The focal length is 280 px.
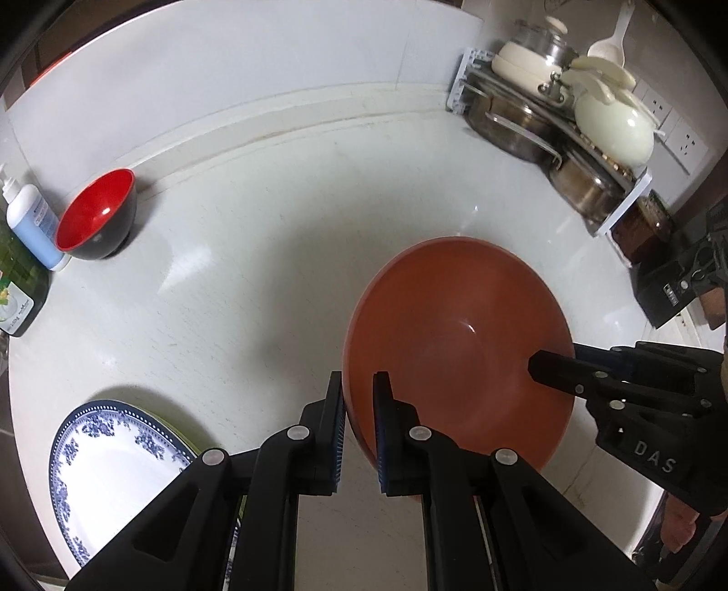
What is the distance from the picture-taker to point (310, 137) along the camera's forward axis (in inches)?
12.91

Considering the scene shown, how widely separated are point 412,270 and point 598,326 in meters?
0.292

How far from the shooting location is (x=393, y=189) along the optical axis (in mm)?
293

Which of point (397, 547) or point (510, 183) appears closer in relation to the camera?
point (397, 547)

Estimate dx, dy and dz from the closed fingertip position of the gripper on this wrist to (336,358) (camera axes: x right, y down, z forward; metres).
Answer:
(-0.018, 0.002, 0.071)

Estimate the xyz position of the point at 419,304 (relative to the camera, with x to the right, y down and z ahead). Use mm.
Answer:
(31, -2, 147)

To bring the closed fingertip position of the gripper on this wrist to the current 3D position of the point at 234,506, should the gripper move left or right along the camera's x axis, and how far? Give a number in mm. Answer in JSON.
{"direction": "left", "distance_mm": 35}

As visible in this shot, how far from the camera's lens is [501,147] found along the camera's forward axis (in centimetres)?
39.0

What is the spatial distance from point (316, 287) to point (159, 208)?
0.220m

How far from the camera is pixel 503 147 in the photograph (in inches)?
15.24

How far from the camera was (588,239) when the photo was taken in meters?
0.325

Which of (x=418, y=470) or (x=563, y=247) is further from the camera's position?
(x=563, y=247)

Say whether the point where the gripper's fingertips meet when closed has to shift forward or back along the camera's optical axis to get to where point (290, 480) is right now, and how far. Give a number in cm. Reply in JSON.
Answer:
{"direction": "back", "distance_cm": 7.0}

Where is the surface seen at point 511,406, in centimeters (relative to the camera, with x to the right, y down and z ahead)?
(8.6, 5.6, 13.7)

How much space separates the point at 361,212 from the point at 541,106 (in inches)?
14.26

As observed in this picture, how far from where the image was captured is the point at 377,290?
0.407 ft

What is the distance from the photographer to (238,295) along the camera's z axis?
0.701ft

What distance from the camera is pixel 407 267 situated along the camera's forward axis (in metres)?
0.133

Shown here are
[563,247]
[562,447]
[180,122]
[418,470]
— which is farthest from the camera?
[563,247]

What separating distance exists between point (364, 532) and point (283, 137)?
0.440 m

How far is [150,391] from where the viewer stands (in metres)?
0.168

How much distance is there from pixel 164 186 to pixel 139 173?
42mm

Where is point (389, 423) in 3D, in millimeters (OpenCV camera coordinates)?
(9, 36, 81)

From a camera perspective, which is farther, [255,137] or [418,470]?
[255,137]

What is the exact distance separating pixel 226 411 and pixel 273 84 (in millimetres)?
376

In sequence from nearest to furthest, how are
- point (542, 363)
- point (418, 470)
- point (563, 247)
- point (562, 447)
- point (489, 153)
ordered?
point (418, 470) < point (542, 363) < point (562, 447) < point (563, 247) < point (489, 153)

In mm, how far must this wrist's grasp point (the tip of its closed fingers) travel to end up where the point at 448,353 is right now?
55
